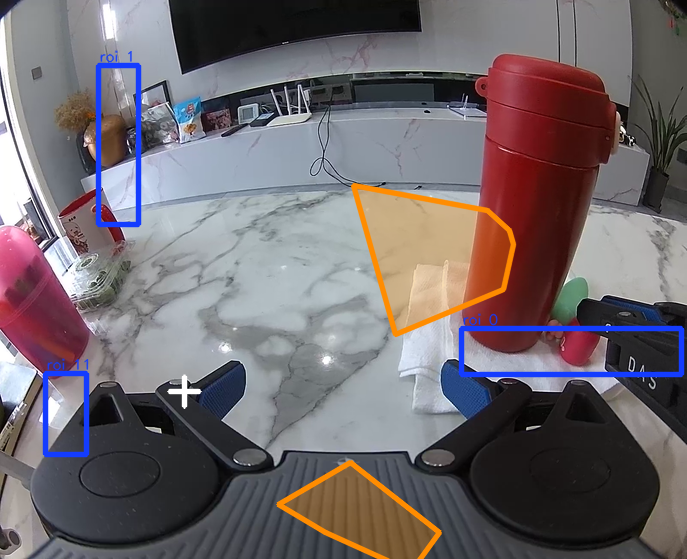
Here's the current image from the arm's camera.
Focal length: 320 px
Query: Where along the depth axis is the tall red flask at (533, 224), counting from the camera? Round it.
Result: The distance from the camera to the tall red flask at (533, 224) is 14cm.
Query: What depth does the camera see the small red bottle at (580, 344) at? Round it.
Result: The z-distance from the camera to the small red bottle at (580, 344) is 17cm.
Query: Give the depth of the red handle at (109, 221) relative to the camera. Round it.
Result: The distance from the camera to the red handle at (109, 221) is 33cm.
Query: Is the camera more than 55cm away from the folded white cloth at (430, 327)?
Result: No.
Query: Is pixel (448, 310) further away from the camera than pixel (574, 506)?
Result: Yes.
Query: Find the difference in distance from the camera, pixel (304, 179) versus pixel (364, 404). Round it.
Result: Measured from the camera, pixel (304, 179) sits behind pixel (364, 404) by 126cm.
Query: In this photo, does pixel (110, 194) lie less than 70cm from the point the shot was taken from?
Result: No.
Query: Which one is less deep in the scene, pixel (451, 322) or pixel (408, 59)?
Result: Of pixel (451, 322) and pixel (408, 59), the shallower in depth is pixel (451, 322).
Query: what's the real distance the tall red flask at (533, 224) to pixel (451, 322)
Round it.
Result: A string stretched from the tall red flask at (533, 224) to pixel (451, 322) would measure 10cm.
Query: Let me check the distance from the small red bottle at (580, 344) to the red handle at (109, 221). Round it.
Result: The straight-line distance between the small red bottle at (580, 344) and the red handle at (109, 221) is 50cm.
